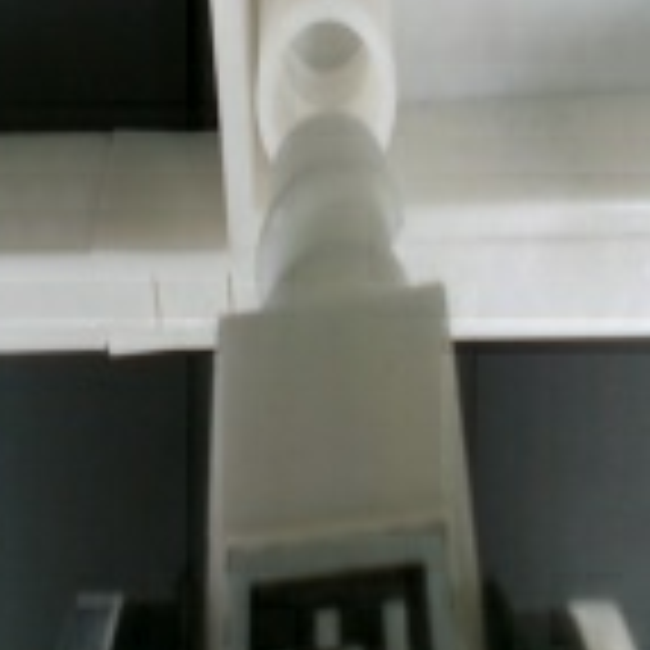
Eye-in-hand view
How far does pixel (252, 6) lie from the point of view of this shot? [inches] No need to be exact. 7 inches.
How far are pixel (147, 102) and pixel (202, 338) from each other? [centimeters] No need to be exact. 4 centimeters.
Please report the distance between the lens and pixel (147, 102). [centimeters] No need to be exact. 20 centimeters.
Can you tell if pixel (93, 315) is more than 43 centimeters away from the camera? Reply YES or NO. NO.
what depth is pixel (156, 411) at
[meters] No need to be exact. 0.25 meters.
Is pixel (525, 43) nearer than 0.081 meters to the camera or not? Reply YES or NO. NO.
